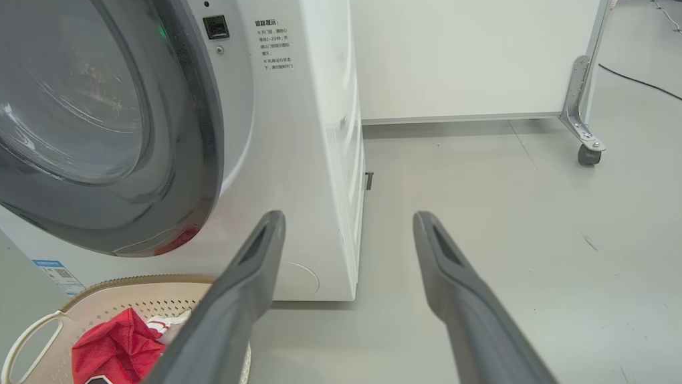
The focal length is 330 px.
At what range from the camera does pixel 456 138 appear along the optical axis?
1027mm

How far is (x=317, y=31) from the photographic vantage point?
32.1 cm

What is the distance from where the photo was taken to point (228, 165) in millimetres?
410

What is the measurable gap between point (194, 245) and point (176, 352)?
46.3 centimetres

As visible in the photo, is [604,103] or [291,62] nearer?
[291,62]

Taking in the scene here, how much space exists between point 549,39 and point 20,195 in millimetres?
1070

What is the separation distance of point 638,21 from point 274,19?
250.5cm

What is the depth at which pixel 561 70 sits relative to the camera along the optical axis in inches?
33.34

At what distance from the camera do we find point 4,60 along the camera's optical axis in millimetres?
384

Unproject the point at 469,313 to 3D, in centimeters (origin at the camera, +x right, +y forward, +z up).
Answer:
(2.9, 7.2, -2.7)

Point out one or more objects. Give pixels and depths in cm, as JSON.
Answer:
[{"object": "white wheeled partition", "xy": [587, 150], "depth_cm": 80.8}, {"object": "washing machine door", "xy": [61, 84], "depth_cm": 39.9}, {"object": "red clothes", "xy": [113, 359], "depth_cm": 36.8}]

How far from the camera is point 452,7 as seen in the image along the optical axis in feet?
2.61

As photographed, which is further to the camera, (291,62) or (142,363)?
(142,363)

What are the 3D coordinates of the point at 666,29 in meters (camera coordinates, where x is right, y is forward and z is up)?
(1.707, 1.700, 0.850)

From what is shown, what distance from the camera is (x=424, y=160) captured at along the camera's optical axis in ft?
3.09

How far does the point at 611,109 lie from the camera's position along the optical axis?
1066 millimetres

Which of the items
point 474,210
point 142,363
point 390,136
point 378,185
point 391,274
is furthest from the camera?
point 390,136

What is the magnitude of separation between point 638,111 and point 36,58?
4.802 ft
